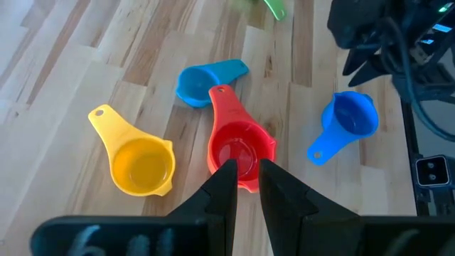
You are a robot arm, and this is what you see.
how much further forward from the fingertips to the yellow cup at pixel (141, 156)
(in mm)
175
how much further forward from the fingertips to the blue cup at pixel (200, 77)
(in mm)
251
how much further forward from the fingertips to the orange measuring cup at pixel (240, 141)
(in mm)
199
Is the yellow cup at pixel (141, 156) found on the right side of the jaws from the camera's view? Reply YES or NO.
NO
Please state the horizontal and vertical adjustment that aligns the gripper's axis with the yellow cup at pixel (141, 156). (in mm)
left by 126; down by 81
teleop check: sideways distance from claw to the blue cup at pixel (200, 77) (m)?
left by 0.054
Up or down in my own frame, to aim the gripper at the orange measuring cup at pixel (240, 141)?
down
